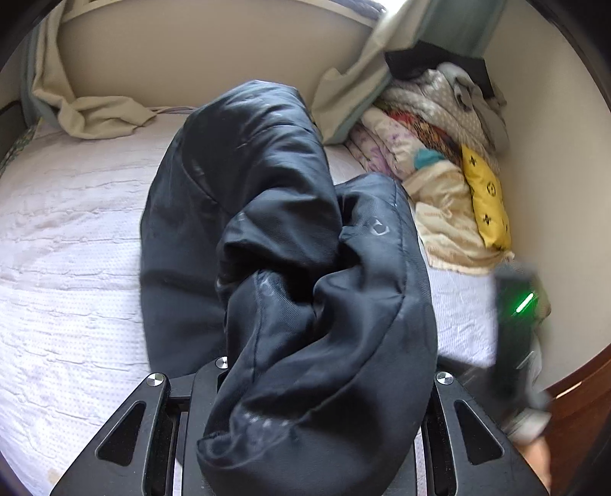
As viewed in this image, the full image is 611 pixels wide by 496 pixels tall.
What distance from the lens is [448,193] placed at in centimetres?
54.8

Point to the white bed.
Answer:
(69, 267)

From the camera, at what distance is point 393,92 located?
59.2 cm

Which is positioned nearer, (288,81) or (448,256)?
(448,256)

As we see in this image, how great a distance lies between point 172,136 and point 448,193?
79.8 centimetres

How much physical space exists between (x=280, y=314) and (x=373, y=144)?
74.4 centimetres

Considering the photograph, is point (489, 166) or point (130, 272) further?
point (489, 166)

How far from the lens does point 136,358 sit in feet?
0.710

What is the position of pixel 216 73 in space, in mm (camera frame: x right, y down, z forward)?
(-285, -644, 589)

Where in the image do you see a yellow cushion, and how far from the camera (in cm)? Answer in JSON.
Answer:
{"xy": [485, 195], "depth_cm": 51.0}

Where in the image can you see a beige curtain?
(99, 115)

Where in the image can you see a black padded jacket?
(290, 267)

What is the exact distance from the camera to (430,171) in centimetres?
54.9

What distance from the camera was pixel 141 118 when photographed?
517 mm

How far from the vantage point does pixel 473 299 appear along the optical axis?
1.464 feet

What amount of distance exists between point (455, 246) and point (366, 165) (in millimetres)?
372

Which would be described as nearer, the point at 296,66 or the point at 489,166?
the point at 489,166

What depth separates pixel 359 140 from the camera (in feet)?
2.317

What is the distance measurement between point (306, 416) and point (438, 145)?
0.777 m

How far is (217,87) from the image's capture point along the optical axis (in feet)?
2.094

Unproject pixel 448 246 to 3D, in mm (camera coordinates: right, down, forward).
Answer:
(386, -33, 513)

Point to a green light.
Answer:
[521,306]
